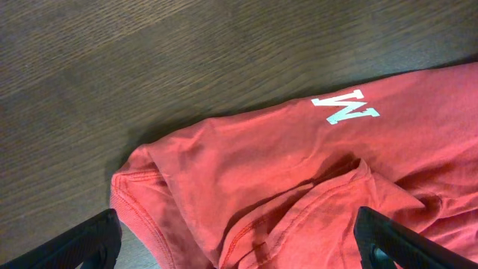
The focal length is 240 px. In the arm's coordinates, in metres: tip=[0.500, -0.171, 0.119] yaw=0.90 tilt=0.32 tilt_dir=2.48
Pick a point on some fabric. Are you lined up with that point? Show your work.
Fabric: pixel (240, 194)
Going straight down, the gripper lands at: (238, 156)
Error right in the picture ≈ 0.001 m
Error up in the picture ≈ -0.032 m
Picture right, in the arm's axes = (cos(yaw), sin(yaw)) = (cos(0.90), sin(0.90)) = (0.622, 0.783)
Picture up, in the arm's axes = (-sin(yaw), cos(yaw)) = (-0.783, 0.622)
Move = error right * picture right + error up * picture up = 0.001 * (0.622, 0.783) + (-0.032) * (-0.783, 0.622) = (0.026, -0.019) m
Goal = tip + move = (0.500, -0.171) + (0.026, -0.019) = (0.526, -0.190) m
Length of the move = sqrt(0.026^2 + (-0.019)^2) = 0.032 m
Lined up (within 0.02 m)? 0.032 >= 0.02, so no
